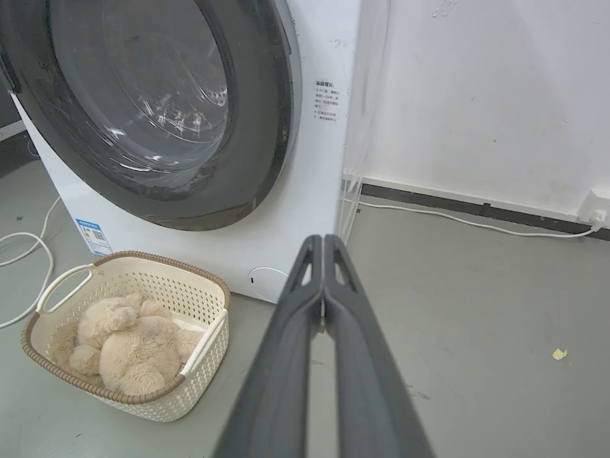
Estimate the distance from the camera to point (187,128). Use millimeters. Tell me briefly. 509 mm from the camera.
How far into the scene is point (16,167), counting from the camera? Use millimeters. Tell me briefly. Somewhere near 1177 mm.
What's the range from the camera to point (107,235)? Use millimeters. Tell me briefly. Depth: 711 mm.
In terms of distance from the camera, by what margin does point (410,352) exceed point (180,388)? Use millimeters. Answer in a sentence. I'd say 180 mm.
What's the distance to point (502,91) from the camera position? Use millimeters. Tell me briefly. Depth: 749 mm.
I'm checking: point (500,365) further than 200 mm from the camera? yes
I want to know how far point (187,128) is from point (410,352). Use millimeters. Tell me briefly. Around 591 mm.
